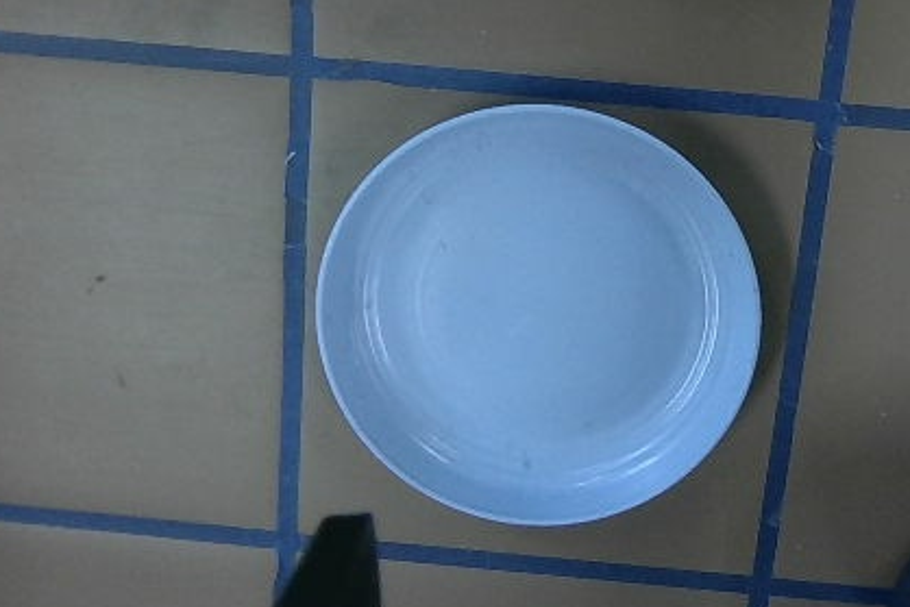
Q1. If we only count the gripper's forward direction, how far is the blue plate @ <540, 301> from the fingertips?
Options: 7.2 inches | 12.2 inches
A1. 12.2 inches

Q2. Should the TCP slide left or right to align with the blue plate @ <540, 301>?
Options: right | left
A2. left

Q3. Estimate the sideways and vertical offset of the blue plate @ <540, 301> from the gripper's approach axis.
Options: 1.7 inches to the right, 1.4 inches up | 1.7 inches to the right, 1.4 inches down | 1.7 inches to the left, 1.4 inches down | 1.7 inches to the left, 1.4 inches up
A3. 1.7 inches to the left, 1.4 inches down

